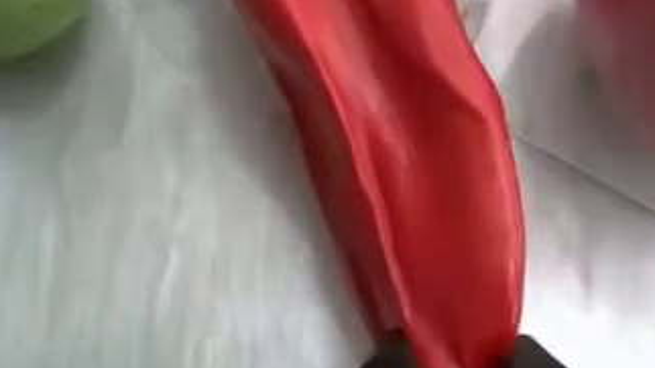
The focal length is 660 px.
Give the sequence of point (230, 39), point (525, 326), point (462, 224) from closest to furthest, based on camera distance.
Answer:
point (462, 224) → point (525, 326) → point (230, 39)

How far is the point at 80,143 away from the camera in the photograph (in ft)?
0.457

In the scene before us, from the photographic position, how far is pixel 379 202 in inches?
4.33

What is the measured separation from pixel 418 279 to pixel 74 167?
74 mm

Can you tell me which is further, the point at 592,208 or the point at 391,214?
the point at 592,208

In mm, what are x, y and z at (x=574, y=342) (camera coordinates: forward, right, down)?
(131, 51, 33)

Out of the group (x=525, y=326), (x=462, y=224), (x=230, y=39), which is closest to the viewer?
(x=462, y=224)

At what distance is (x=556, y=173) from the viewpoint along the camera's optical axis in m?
0.145

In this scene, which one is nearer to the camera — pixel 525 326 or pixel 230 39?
pixel 525 326

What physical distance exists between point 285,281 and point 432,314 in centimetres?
3.6

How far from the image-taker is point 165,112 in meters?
0.143

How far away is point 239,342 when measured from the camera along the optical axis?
12.6 cm

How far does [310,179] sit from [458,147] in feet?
0.130

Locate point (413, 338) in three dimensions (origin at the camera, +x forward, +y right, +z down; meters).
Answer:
(0.104, 0.014, 0.025)

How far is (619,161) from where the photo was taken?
0.148 m

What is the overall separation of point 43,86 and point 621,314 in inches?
5.09

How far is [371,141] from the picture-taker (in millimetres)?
112

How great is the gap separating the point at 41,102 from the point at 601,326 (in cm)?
12.4

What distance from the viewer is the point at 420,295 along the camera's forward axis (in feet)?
0.348

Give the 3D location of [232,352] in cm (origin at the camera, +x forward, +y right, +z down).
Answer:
(12.5, -1.8, 3.2)

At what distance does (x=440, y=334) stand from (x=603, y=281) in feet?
0.173

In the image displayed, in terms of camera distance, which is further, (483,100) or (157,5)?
(157,5)

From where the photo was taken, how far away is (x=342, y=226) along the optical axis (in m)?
0.120
